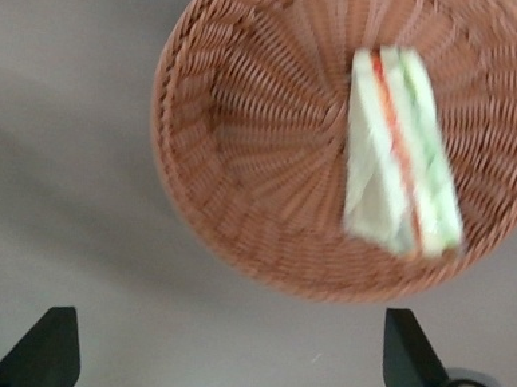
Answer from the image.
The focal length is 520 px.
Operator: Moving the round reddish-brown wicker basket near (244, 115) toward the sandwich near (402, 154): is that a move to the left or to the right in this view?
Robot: right
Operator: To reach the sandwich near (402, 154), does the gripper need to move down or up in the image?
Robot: up
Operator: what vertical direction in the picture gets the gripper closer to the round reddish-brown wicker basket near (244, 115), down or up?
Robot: up
